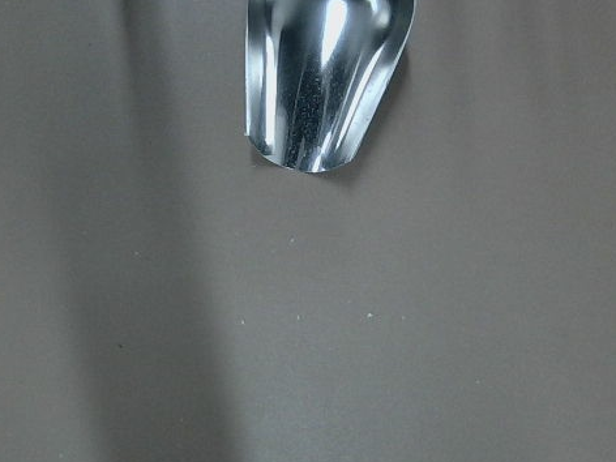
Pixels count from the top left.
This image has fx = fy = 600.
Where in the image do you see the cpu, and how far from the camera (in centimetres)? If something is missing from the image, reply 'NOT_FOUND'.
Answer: NOT_FOUND
